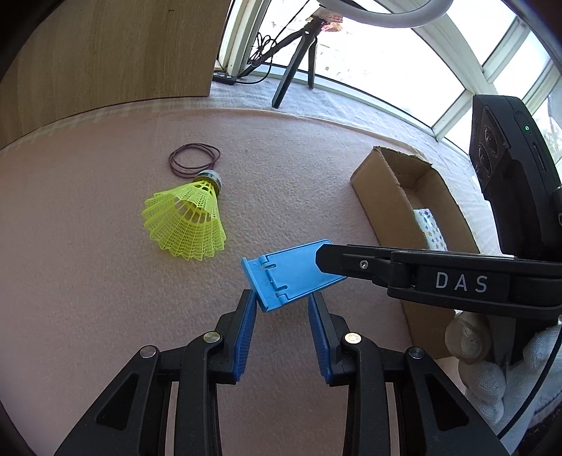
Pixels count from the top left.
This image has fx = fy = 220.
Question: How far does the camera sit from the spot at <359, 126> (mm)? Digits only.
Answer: 411

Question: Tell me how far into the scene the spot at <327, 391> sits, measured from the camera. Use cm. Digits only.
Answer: 15.2

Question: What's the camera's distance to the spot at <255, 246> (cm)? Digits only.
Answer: 19.4

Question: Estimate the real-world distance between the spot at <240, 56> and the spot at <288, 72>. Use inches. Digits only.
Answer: 4.6

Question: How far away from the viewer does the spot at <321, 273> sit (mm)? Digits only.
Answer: 153

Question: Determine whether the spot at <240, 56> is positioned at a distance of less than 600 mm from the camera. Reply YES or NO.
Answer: YES.

